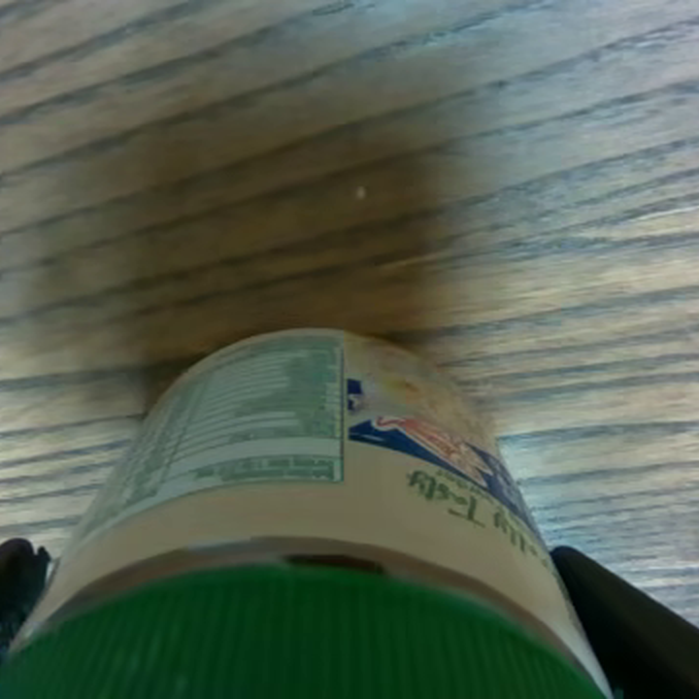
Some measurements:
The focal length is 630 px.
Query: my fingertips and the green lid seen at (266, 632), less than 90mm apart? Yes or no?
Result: yes
